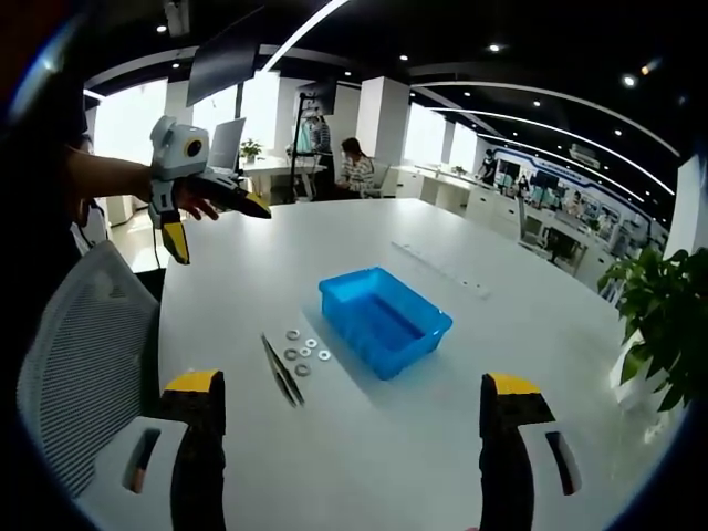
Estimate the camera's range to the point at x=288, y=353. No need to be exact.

282 millimetres

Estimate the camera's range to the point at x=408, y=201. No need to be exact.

1169 millimetres

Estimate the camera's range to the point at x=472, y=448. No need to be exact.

177 millimetres

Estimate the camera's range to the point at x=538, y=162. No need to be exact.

4072 millimetres

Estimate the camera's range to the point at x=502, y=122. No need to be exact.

3918 millimetres

